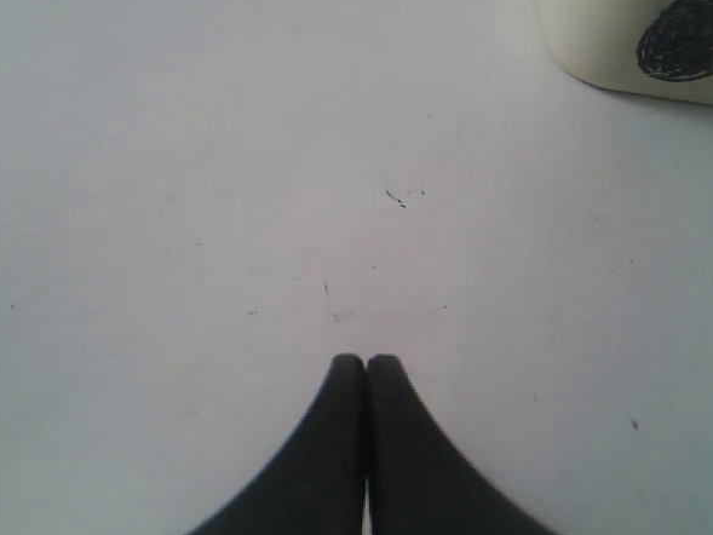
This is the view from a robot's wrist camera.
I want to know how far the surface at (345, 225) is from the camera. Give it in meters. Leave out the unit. 0.330
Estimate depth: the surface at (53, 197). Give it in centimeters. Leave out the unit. 31.4
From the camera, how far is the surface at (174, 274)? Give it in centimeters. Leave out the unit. 29.3
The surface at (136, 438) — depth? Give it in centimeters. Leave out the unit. 23.5
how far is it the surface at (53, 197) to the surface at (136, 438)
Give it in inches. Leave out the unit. 5.9
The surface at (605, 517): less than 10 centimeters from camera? No.
